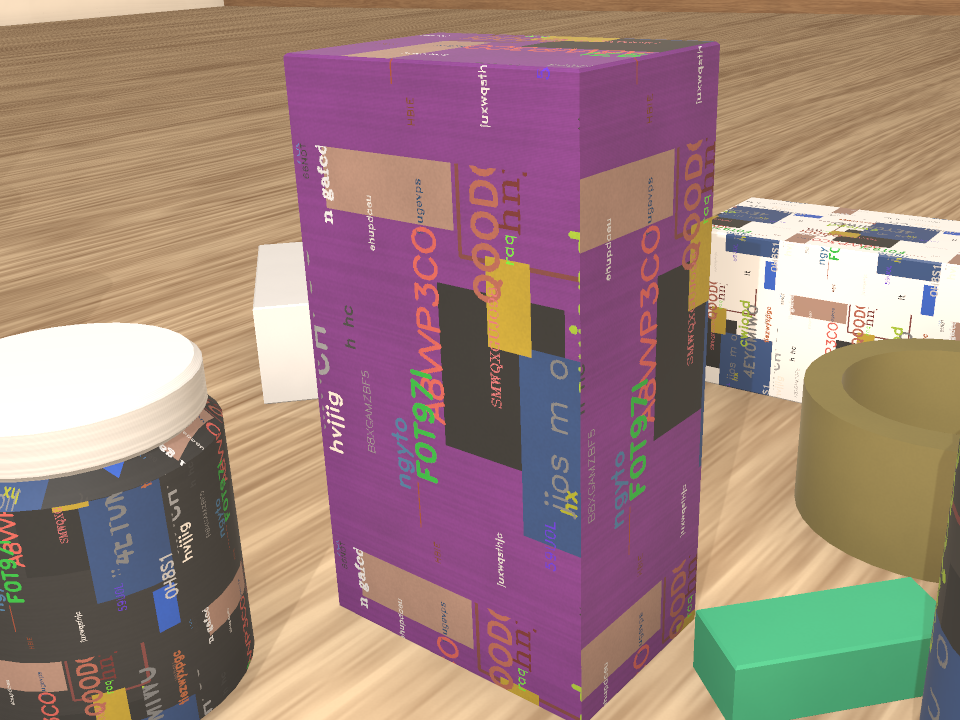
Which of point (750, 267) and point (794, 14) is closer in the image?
point (750, 267)

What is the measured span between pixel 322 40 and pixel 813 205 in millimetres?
2019

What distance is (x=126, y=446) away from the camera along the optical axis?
0.259m

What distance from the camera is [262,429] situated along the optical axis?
0.479 meters

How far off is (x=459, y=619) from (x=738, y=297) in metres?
0.237

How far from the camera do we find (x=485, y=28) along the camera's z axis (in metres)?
2.503

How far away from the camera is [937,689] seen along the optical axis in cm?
22.3

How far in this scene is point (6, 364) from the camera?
28.5cm

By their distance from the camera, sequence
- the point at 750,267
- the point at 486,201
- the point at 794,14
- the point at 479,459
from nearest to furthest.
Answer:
1. the point at 486,201
2. the point at 479,459
3. the point at 750,267
4. the point at 794,14

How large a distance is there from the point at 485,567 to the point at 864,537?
0.469 feet

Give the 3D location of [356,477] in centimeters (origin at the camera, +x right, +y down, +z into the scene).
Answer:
(-3.7, 3.5, 32.1)

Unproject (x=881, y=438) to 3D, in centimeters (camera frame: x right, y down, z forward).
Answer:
(13.0, 2.5, 34.3)

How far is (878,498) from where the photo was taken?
0.350 m

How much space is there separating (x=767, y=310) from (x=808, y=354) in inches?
1.04

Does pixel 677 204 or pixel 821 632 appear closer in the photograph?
pixel 677 204

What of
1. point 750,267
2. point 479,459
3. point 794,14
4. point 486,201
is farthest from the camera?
point 794,14

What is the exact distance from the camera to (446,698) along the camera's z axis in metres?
0.305

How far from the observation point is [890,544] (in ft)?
1.156

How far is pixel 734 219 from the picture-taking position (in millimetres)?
500

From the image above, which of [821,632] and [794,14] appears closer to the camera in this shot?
[821,632]

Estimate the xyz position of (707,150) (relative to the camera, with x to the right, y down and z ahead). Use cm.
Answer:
(5.9, -5.4, 27.6)

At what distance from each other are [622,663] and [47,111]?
1398 millimetres

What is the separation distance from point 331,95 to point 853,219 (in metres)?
0.302
